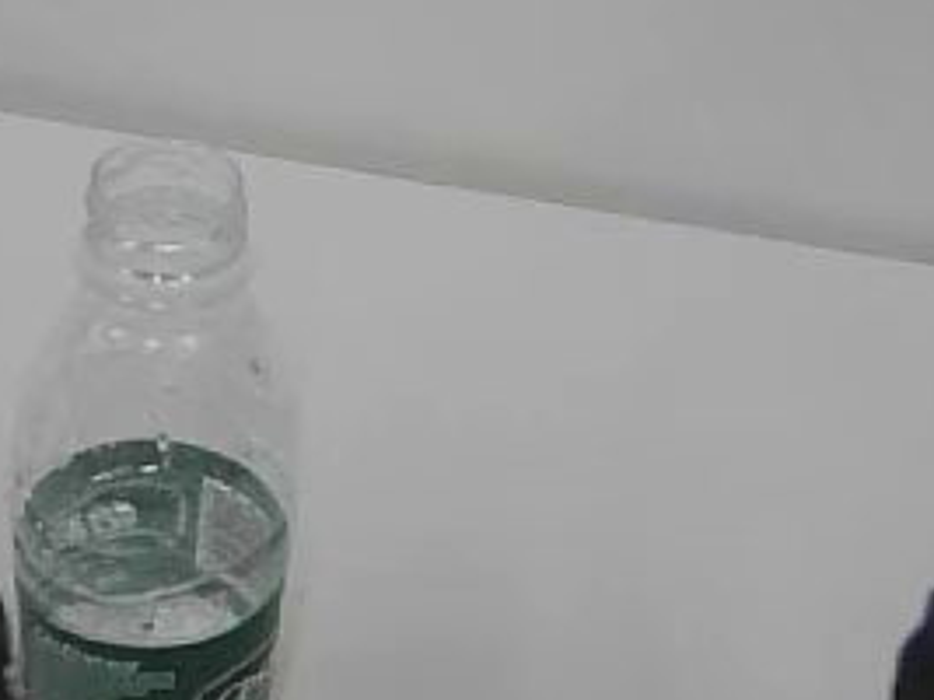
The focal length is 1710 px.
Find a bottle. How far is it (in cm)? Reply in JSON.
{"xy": [152, 491], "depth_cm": 33.5}
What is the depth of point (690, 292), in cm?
59.0
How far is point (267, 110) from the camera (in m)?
0.63
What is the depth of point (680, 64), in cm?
60.1
